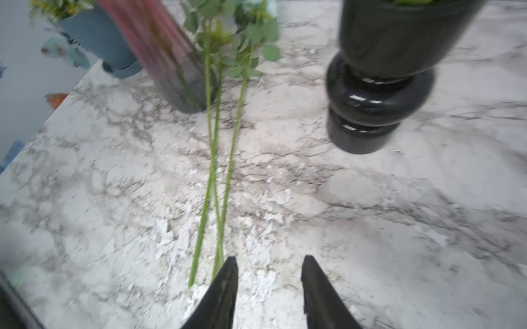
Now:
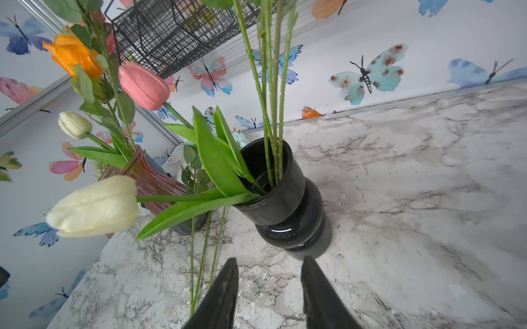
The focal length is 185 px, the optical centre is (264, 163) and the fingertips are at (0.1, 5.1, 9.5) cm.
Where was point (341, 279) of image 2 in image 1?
[399, 175]
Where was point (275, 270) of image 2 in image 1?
[316, 161]
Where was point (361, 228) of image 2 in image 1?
[427, 129]
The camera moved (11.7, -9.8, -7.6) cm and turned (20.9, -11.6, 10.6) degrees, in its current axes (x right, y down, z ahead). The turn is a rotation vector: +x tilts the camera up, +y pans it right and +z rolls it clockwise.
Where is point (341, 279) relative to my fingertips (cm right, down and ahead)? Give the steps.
Match in image 1: (399, 175)
Lens distortion: small
Without the rotation = (399, 175) rotated by (-20.9, 11.6, -10.6) degrees = (489, 220)
Disparity in x = 489 - 341 = 148 px
Pixels from centre = 489 - 264 = 225 px
Depth = (focal length · move right - pixels from centre · move ahead) / disparity = (185 · 11.7 - 225 · (-7.6)) / 148 = (2164.5 - (-1710)) / 148 = 3874.5 / 148 = 26.2 cm
Right of the camera ≈ 10.9 cm
Down from the camera ≈ 15.5 cm
Offset = (right, down, depth) - fingertips = (10.9, 15.5, 26.2) - (0.1, 5.1, 9.5) = (10.8, 10.4, 16.7) cm
Between the fingers? no
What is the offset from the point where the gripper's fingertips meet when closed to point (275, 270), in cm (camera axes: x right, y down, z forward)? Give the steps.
Match in image 1: (316, 161)
Lens distortion: small
Without the rotation = (316, 161) rotated by (-20.9, 11.6, -10.6) degrees = (370, 219)
Disparity in x = 370 - 275 = 95 px
Pixels from centre = 370 - 264 = 106 px
Depth = (focal length · move right - pixels from centre · move ahead) / disparity = (185 · 11.7 - 106 · (-7.6)) / 95 = (2164.5 - (-805.6)) / 95 = 2970.1 / 95 = 31.3 cm
Right of the camera ≈ 1.8 cm
Down from the camera ≈ 17.0 cm
Offset = (right, down, depth) - fingertips = (1.8, 17.0, 31.3) - (0.1, 5.1, 9.5) = (1.7, 11.9, 21.8) cm
Between the fingers? no
